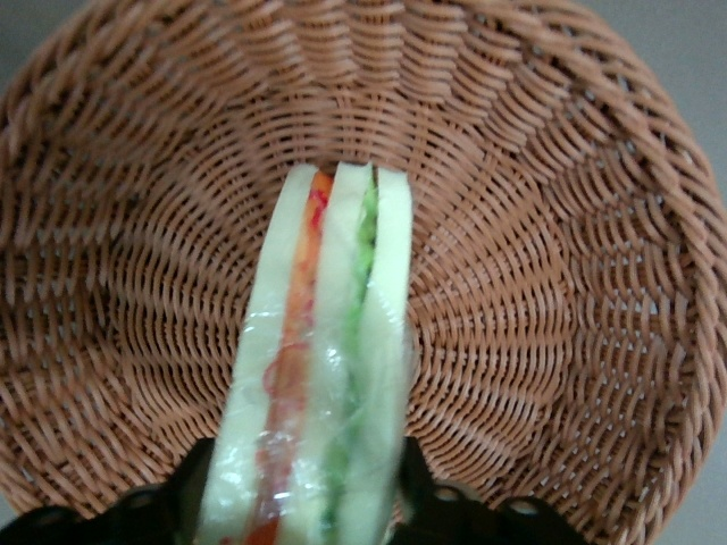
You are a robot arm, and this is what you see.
Question: Given the wedge sandwich at x=329, y=329 and the round reddish-brown wicker basket at x=545, y=284, return the one closer to the camera.
Answer: The wedge sandwich.

Question: From the round reddish-brown wicker basket at x=545, y=284, how far is point x=478, y=378?
Answer: 2.1 inches.

Question: What distance is point x=301, y=323 from the camera at?
Answer: 5.6 inches.

Question: Now find how far point x=230, y=36 is from point x=315, y=167.
Answer: 2.1 inches.

Question: Tell me the distance between the camera and point x=536, y=202.
Answer: 7.4 inches.

